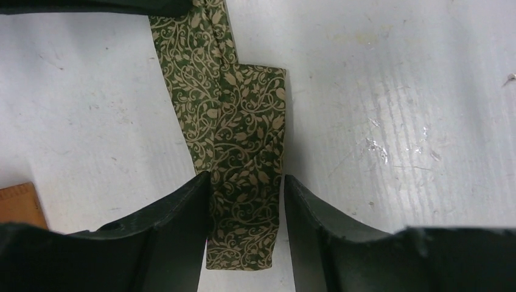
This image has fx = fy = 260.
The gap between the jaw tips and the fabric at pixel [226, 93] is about 49 millimetres.
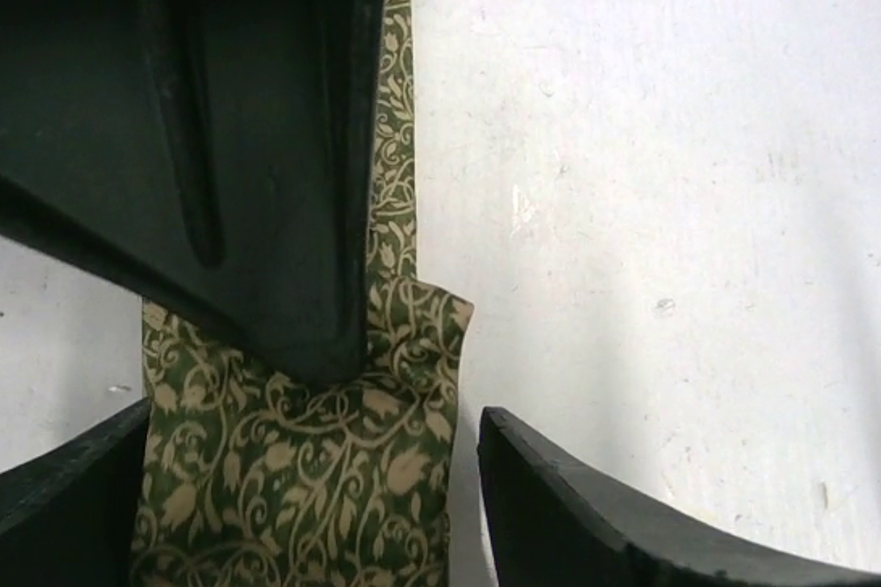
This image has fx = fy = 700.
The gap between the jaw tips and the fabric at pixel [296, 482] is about 37 millimetres.
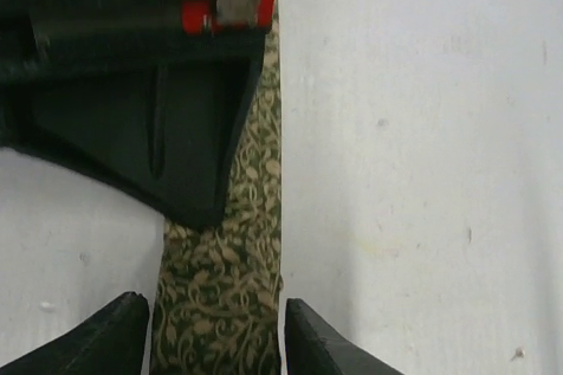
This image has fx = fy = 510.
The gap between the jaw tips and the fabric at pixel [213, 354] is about 17 millimetres.
